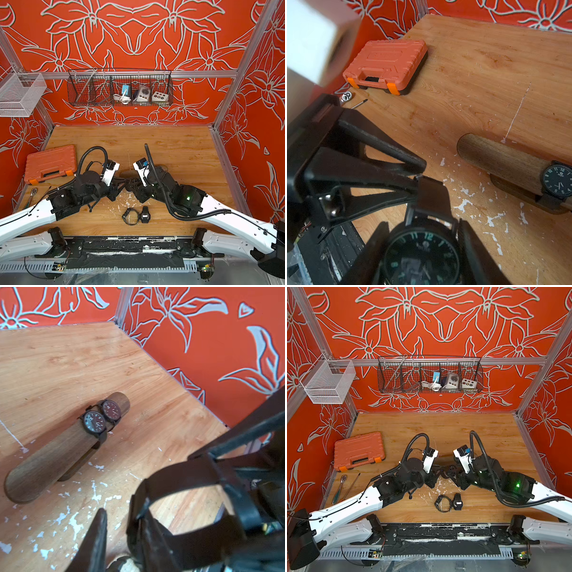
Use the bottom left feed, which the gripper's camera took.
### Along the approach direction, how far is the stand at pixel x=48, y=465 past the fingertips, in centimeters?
About 11 cm, forward only.

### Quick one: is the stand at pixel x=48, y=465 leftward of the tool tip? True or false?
true

